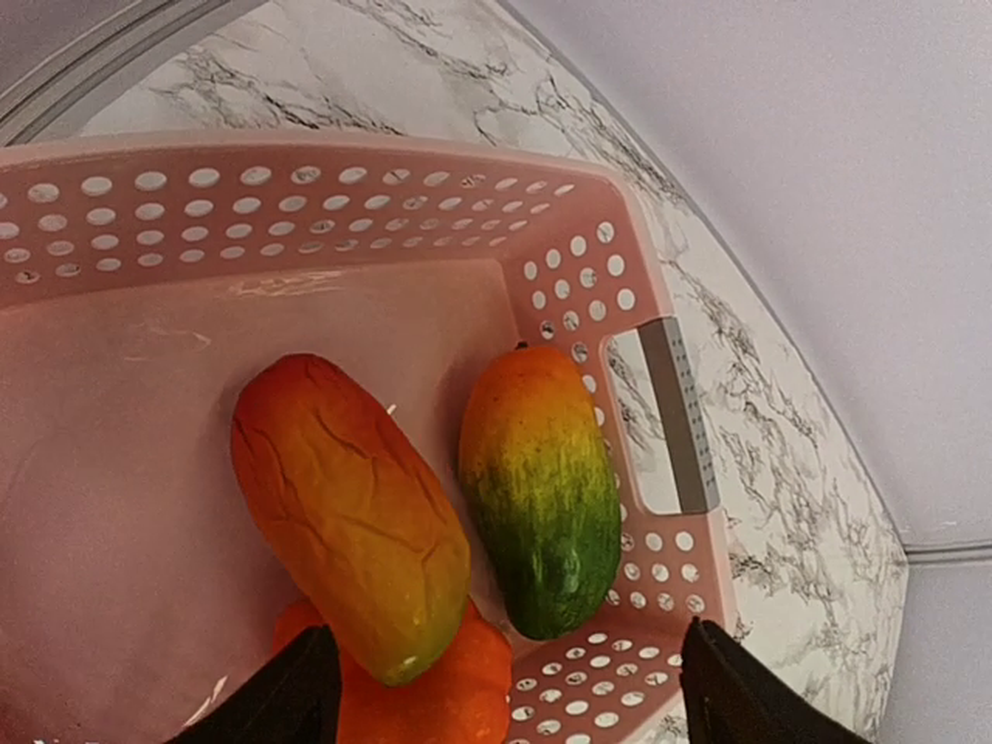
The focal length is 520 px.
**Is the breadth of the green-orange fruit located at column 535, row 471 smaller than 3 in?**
Yep.

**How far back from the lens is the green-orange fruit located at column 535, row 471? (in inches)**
About 7.5 in.

